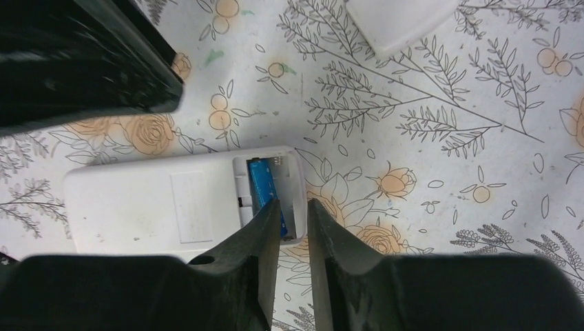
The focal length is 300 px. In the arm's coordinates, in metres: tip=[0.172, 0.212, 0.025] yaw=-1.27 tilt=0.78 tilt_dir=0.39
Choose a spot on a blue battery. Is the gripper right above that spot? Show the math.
Blue battery: pixel (262, 179)
Going straight down, the gripper lands at: (295, 199)
Gap right in the picture ~ -0.017 m
Gap up in the picture ~ 0.012 m
Picture right, in the arm's axes = (cos(yaw), sin(yaw)) = (cos(-1.27), sin(-1.27)) = (0.296, -0.955)
Picture up, in the arm's axes = (-sin(yaw), cos(yaw)) = (0.955, 0.296)
Move = gap right * picture right + gap up * picture up = -0.017 * (0.296, -0.955) + 0.012 * (0.955, 0.296) = (0.006, 0.020) m
Target = tip + move = (0.172, 0.212) + (0.006, 0.020) = (0.178, 0.232) m
Distance to move = sqrt(0.006**2 + 0.020**2) = 0.021 m
Lined up (within 0.02 m)? 0.021 >= 0.02, so no
